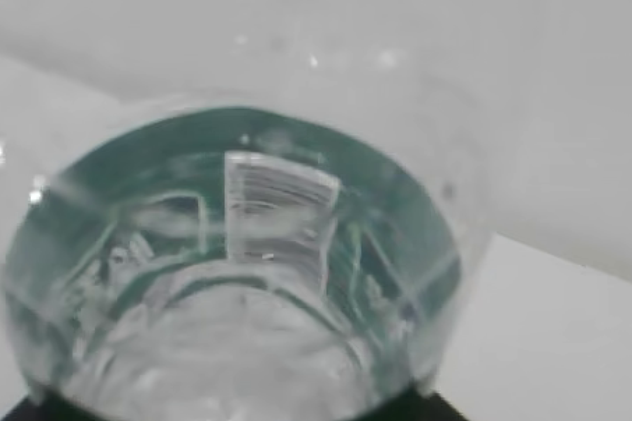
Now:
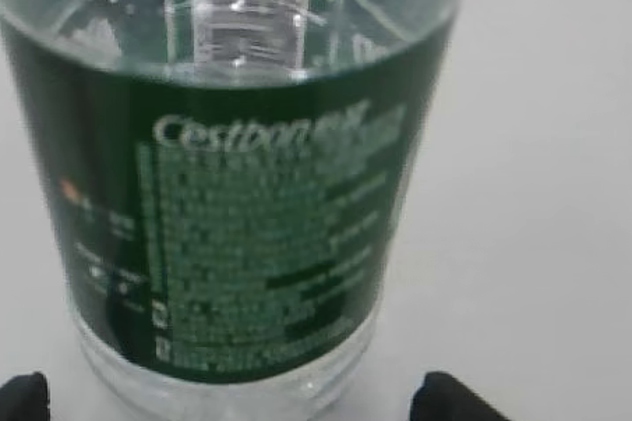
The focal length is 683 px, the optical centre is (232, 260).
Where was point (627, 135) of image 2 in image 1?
out of view
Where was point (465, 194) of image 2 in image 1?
out of view
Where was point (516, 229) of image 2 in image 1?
out of view
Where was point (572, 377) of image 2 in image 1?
out of view
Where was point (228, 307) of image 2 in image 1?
moved
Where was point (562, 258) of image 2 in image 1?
out of view
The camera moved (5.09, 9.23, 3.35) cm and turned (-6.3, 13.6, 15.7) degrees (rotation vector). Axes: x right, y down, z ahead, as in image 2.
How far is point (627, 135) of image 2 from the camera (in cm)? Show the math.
Same point in image 1: out of view, so can't triangulate
Depth by eye ≈ 19.2 cm
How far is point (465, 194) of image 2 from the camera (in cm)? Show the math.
Same point in image 1: out of view, so can't triangulate
Depth by eye ≈ 17.4 cm
